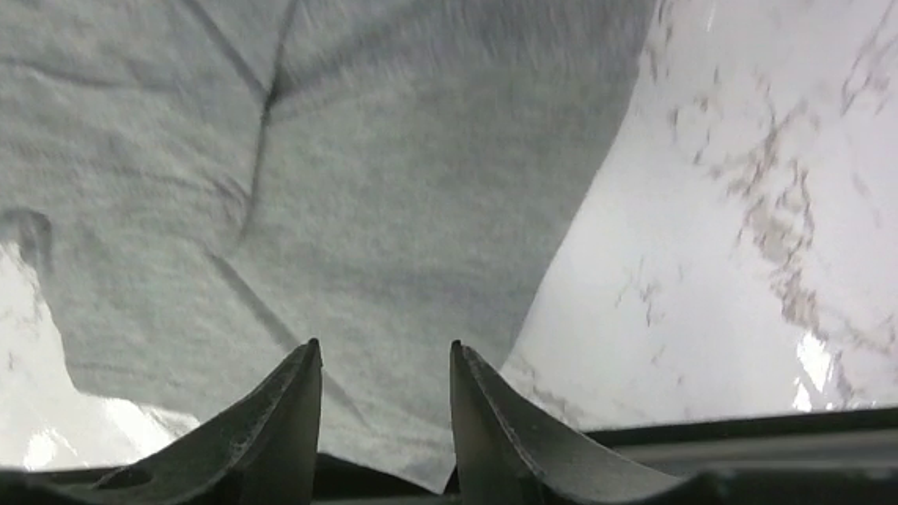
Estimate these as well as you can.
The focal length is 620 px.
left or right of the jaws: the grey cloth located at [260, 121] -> left
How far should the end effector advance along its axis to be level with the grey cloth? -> 72 mm
